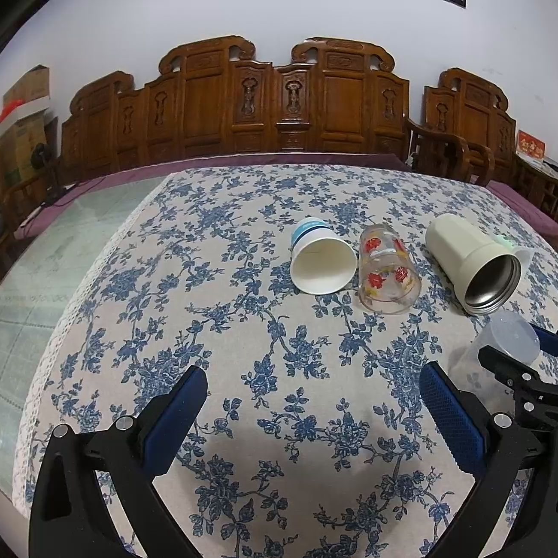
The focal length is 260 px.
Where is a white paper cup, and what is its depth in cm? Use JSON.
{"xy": [322, 260], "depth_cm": 27.8}
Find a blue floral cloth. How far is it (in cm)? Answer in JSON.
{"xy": [313, 450], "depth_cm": 17.5}
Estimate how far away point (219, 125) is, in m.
1.067
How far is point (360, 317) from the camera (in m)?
0.277
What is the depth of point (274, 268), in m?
0.327
